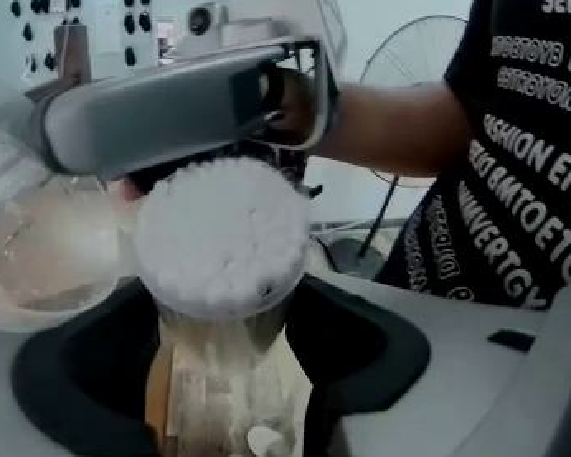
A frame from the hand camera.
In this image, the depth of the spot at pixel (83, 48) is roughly 76 centimetres.
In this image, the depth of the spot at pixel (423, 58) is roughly 107 centimetres.
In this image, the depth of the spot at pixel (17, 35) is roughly 128 centimetres.
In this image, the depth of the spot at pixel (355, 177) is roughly 168 centimetres.
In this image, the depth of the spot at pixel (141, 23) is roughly 184 centimetres.
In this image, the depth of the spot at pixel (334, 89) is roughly 12 centimetres.
